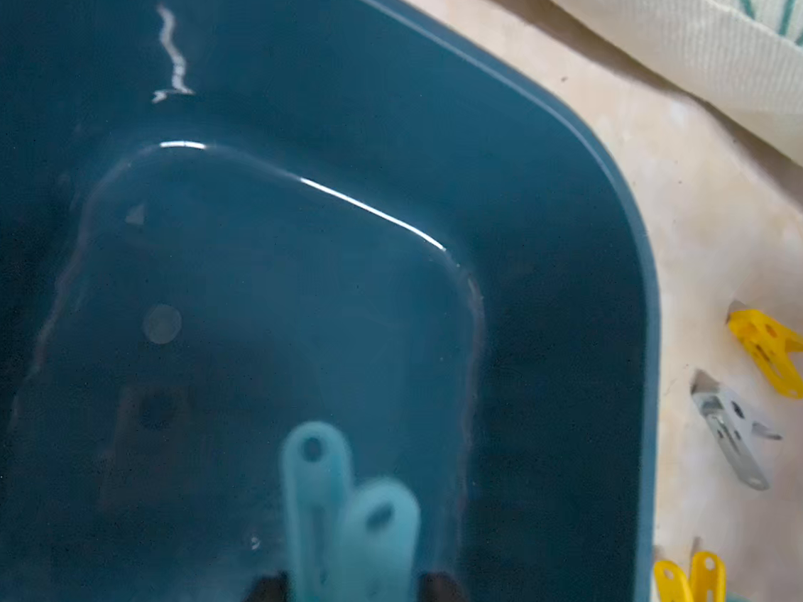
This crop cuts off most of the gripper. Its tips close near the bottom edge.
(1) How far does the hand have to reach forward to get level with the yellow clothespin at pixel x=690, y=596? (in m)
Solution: About 0.067 m.
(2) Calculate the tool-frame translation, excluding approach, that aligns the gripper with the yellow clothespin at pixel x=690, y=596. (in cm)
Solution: Right by 14.0 cm and down by 9.2 cm.
